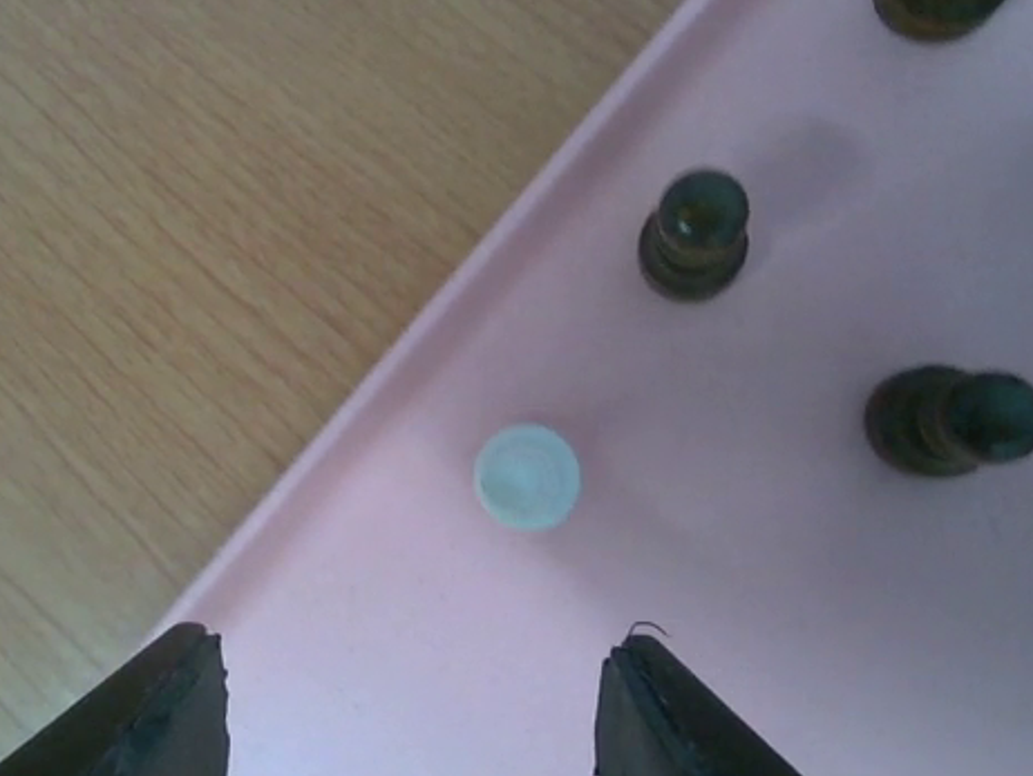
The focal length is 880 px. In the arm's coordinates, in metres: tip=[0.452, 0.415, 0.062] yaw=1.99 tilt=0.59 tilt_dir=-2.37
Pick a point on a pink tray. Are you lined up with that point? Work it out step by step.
Pink tray: at (913, 633)
Spot straight below the gripper: (482, 615)
Offset right in the picture ≈ 0.061 m
Offset up in the picture ≈ -0.001 m
Picture right, in the arm's axes = (cos(yaw), sin(yaw)) = (cos(1.99), sin(1.99)) = (-0.407, 0.913)
Picture up, in the arm's axes = (-sin(yaw), cos(yaw)) = (-0.913, -0.407)
Move = offset right * picture right + offset up * picture up = 0.061 * (-0.407, 0.913) + (-0.001) * (-0.913, -0.407) = (-0.024, 0.056) m
Goal = tip + move = (0.452, 0.415) + (-0.024, 0.056) = (0.428, 0.471) m
Distance to move = sqrt((-0.024)^2 + 0.056^2) = 0.061 m
Lined up (within 0.02 m)? 0.061 >= 0.02, so no
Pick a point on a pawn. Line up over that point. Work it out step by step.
Pawn: at (937, 421)
Spot straight below the gripper: (482, 615)
Offset right in the picture ≈ 0.058 m
Offset up in the picture ≈ 0.028 m
Picture right, in the arm's axes = (cos(yaw), sin(yaw)) = (cos(1.99), sin(1.99)) = (-0.407, 0.913)
Picture up, in the arm's axes = (-sin(yaw), cos(yaw)) = (-0.913, -0.407)
Move = offset right * picture right + offset up * picture up = 0.058 * (-0.407, 0.913) + 0.028 * (-0.913, -0.407) = (-0.049, 0.042) m
Goal = tip + move = (0.452, 0.415) + (-0.049, 0.042) = (0.403, 0.457) m
Distance to move = sqrt((-0.049)^2 + 0.042^2) = 0.065 m
Already lined up (within 0.02 m)? 0.065 >= 0.02, so no
